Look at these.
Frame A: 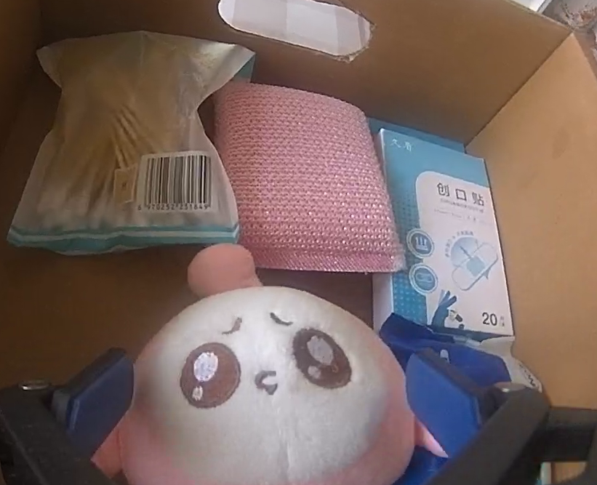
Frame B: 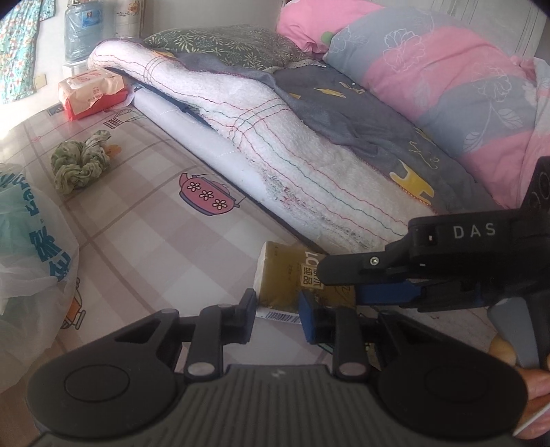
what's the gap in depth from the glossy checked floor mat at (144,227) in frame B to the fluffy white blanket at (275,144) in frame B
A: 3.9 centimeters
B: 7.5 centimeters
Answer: A
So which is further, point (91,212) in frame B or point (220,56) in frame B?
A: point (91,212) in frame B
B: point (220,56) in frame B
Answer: B
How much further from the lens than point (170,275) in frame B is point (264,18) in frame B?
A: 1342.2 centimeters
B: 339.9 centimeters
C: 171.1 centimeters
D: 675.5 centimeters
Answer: C
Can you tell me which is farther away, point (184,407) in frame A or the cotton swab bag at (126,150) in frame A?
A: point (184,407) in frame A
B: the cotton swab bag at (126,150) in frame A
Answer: B
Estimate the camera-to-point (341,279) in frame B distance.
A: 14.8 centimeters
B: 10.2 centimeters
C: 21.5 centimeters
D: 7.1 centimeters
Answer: A
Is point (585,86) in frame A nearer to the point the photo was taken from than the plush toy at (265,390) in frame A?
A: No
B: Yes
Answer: A
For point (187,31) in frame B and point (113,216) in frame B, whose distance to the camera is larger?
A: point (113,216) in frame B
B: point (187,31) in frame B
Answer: B
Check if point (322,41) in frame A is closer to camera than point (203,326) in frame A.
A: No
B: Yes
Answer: A
